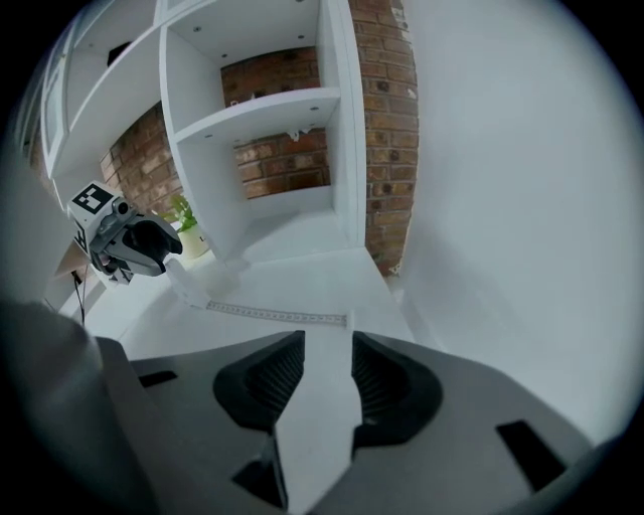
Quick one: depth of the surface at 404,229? 605 mm
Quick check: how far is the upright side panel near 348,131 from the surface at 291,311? 252 mm
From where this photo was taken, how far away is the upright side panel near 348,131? 169 mm
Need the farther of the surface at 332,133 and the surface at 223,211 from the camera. The surface at 223,211
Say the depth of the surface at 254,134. 270 mm
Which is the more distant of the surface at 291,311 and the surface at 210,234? The surface at 210,234
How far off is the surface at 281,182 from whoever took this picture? 463 mm
